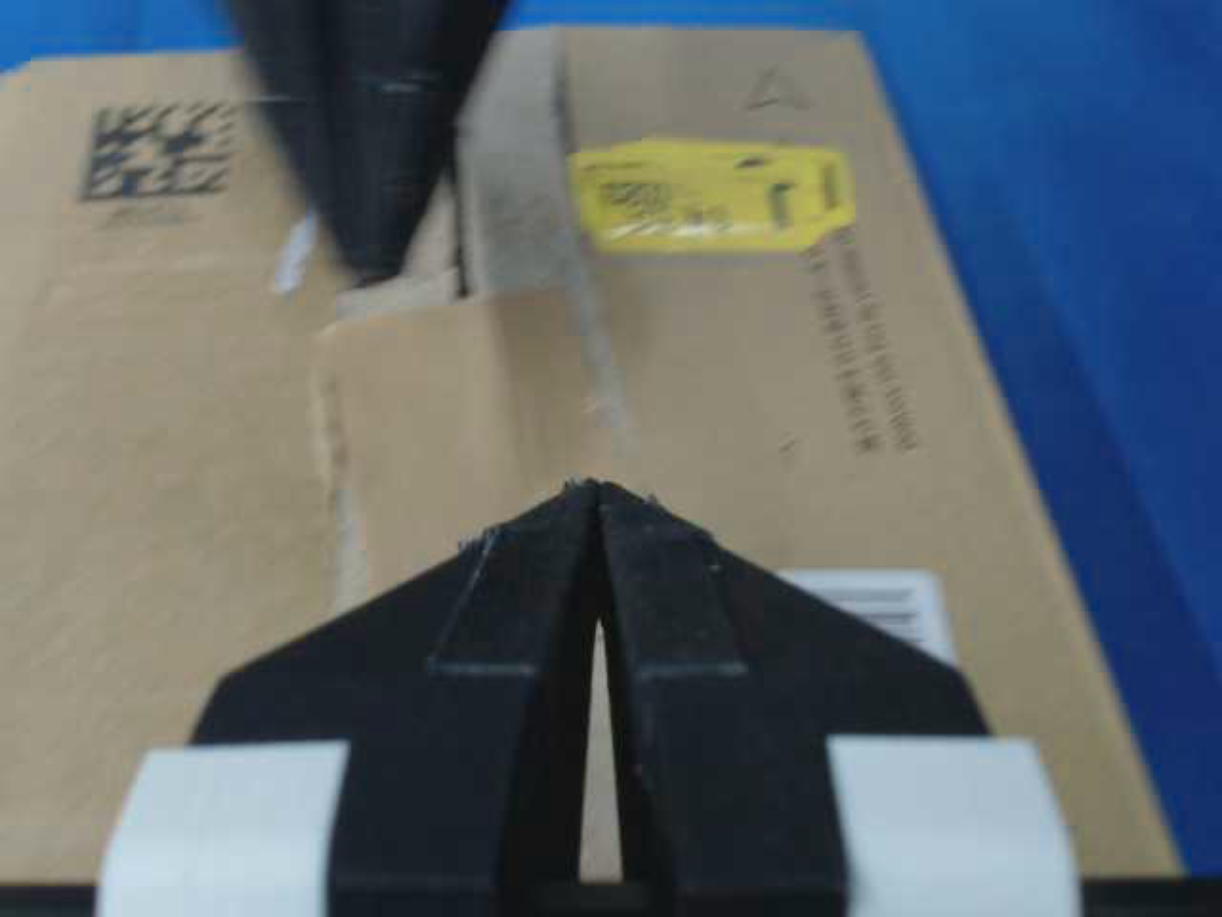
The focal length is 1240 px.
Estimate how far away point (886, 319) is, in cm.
25.5
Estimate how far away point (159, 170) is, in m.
0.268
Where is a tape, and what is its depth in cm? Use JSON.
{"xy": [449, 423], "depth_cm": 23.0}
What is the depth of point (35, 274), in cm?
25.2
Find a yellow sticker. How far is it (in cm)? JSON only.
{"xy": [707, 191], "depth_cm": 27.2}
